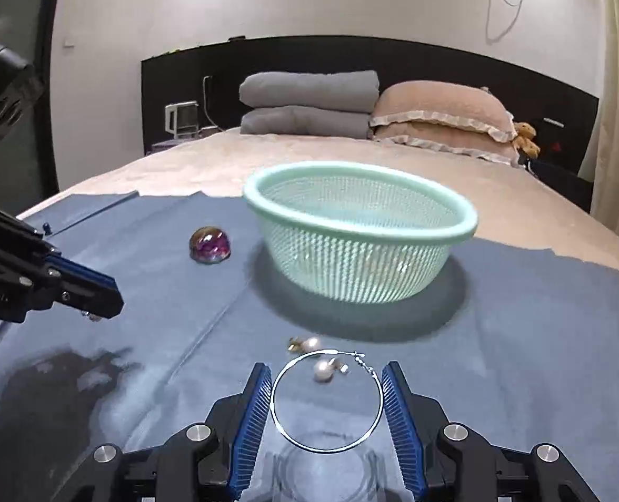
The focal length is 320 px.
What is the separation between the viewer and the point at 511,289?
10.99 inches

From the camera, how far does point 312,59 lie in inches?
63.46

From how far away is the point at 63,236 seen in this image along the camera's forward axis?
14.79 inches

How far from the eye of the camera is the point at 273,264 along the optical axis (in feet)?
1.011

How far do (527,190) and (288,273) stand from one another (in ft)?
2.748

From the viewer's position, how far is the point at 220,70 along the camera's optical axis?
5.782 ft

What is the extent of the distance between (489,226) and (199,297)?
16.17 inches

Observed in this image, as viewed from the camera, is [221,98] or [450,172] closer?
[450,172]

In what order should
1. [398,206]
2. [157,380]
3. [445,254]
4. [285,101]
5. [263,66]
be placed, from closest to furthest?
[157,380]
[445,254]
[398,206]
[285,101]
[263,66]

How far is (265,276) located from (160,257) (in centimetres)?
11.9

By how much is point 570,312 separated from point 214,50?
218.1cm

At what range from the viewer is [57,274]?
0.122m

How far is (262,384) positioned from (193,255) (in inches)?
9.46

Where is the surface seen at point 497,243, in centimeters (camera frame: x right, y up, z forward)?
(24.8, 1.7, 38.0)

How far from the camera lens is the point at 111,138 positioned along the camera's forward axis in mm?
1796

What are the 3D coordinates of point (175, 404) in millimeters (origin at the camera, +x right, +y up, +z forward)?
(-78, -85, 159)

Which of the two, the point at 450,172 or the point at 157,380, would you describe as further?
the point at 450,172

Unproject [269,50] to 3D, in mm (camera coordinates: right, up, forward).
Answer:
(-241, 1198, 1645)

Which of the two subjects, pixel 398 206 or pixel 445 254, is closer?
pixel 445 254

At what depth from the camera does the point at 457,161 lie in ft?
3.446

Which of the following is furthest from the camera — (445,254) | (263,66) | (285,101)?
(263,66)

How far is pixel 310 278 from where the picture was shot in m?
0.250

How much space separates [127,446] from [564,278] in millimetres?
443
